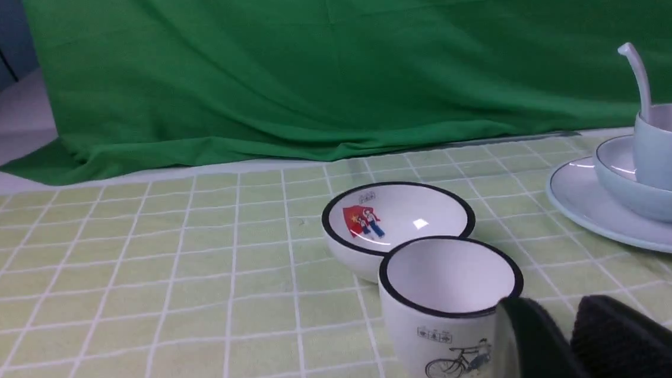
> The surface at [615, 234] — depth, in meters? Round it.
0.42 meters or so.
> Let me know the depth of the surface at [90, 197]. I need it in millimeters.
That's 568 millimeters.
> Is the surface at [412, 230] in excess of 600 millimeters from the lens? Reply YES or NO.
NO
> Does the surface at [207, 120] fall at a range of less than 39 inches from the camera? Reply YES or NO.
YES
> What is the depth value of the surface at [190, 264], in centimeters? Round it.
About 45 centimeters from the camera.
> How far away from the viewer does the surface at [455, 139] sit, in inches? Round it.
Around 25 inches.
